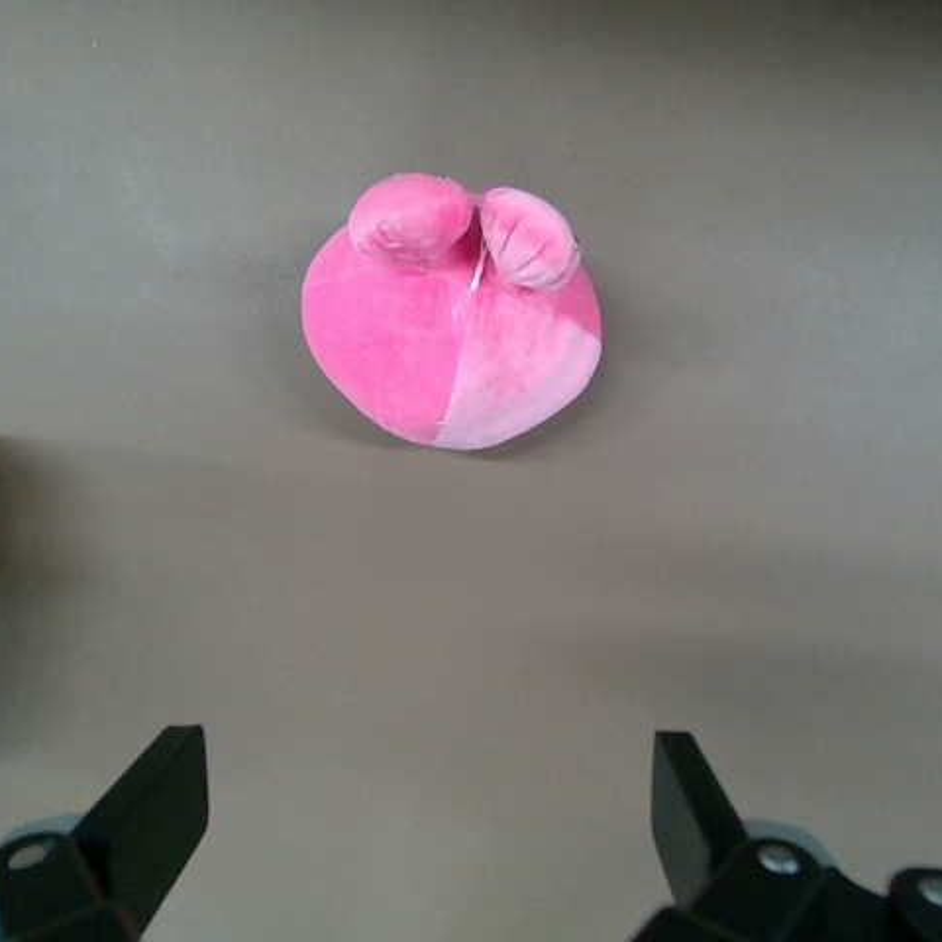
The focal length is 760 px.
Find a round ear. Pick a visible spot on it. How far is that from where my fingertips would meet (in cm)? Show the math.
Where the fingertips would meet: at (437, 750), depth ≈ 16.4 cm
Round ear: at (411, 216), depth ≈ 34.4 cm
Forward = object depth - fingertip depth = 34.4 - 16.4 = 18.0 cm
Right of the fingertips ≈ -2.4 cm
Down from the fingertips ≈ -17.6 cm
Distance = √(forward² + right² + down²) = √(18.0² + (-2.4)² + (-17.6)²) = 25.3 cm
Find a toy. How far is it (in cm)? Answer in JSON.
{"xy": [450, 303], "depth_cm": 39.6}
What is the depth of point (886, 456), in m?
0.56
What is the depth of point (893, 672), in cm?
58.7
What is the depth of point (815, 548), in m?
0.57
